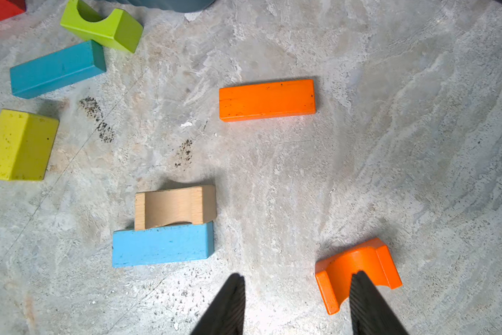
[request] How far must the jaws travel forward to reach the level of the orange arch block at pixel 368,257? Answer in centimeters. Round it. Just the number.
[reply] 8
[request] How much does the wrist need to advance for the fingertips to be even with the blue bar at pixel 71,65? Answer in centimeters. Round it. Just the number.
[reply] 19
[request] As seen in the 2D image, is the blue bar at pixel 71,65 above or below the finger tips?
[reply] above
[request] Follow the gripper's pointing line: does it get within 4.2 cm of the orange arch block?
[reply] no
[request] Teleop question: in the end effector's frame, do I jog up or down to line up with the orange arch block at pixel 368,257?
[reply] down
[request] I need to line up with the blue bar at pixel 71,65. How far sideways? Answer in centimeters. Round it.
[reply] 22 to the left
